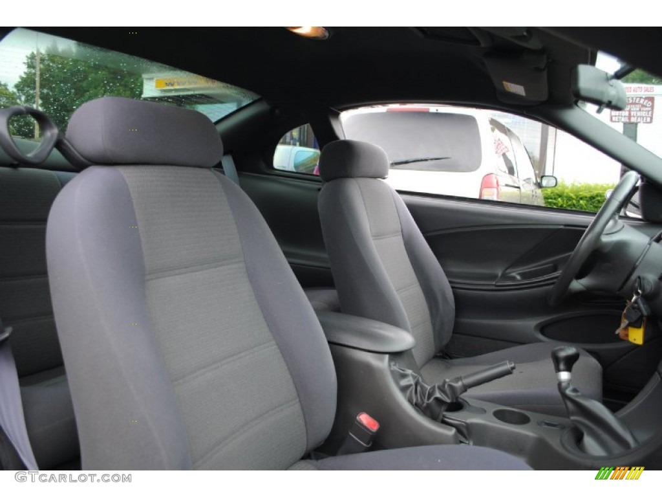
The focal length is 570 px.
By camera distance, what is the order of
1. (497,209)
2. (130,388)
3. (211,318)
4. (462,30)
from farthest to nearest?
(497,209) → (462,30) → (211,318) → (130,388)

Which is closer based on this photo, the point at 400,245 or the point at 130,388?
the point at 130,388

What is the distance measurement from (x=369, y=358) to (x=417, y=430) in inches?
9.2

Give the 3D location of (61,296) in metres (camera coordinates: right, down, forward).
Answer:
(-0.51, 0.09, 1.07)

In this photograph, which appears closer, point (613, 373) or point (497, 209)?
point (613, 373)

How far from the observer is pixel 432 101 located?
9.17ft

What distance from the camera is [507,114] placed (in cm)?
267

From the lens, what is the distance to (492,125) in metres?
2.93

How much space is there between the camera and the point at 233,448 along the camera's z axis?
127 centimetres

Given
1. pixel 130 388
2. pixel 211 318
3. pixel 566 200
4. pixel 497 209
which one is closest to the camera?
pixel 130 388

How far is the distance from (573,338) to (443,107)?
4.16ft

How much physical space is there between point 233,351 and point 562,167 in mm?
2478

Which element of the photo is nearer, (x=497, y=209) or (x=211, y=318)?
(x=211, y=318)

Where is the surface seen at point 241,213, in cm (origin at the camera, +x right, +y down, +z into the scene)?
(-24, -9, 151)

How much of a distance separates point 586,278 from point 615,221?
22cm

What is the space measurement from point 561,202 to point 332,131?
4.93 ft

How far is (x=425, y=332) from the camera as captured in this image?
2322mm

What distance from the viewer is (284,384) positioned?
1.46 m

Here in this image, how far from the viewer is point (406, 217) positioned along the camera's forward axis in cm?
246

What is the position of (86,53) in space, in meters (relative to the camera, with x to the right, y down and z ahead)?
(-0.93, -0.74, 2.17)

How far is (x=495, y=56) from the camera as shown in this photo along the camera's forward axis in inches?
76.2

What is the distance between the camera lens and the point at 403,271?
233 cm

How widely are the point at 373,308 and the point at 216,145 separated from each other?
851 millimetres
